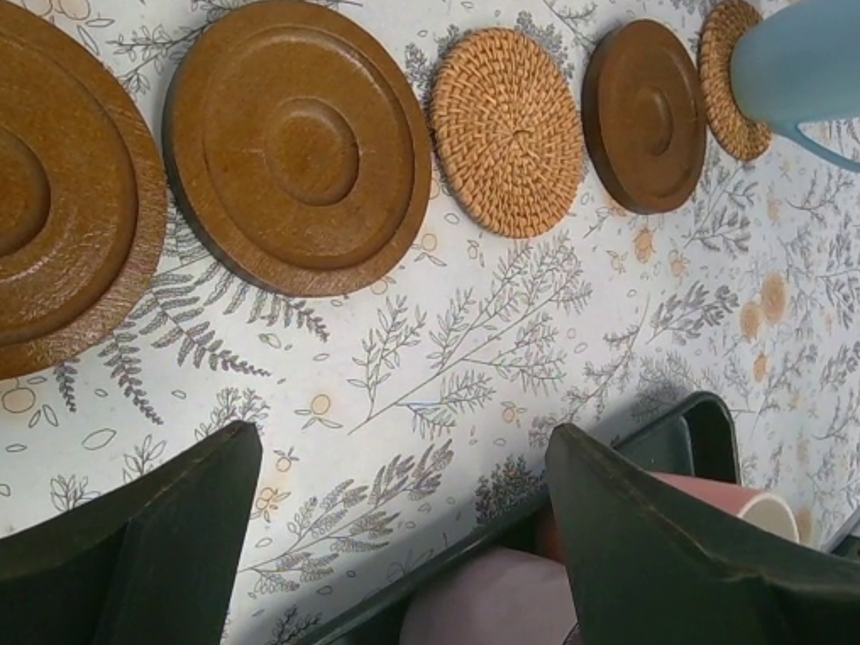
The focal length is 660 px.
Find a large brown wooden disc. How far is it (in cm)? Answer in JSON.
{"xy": [19, 181], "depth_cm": 19.2}
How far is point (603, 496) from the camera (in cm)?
10.7
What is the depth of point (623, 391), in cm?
38.9
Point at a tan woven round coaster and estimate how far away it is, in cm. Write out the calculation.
Location: (505, 114)
Opposite edges: (474, 33), (540, 232)
Apparent span = √((540 - 474)² + (232 - 33)²) = 210 px
Physical span ≈ 9.7 cm
Distance from the camera = focal length × physical span / apparent span = 660 × 9.7 / 210 = 30.5 cm
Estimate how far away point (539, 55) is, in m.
0.324
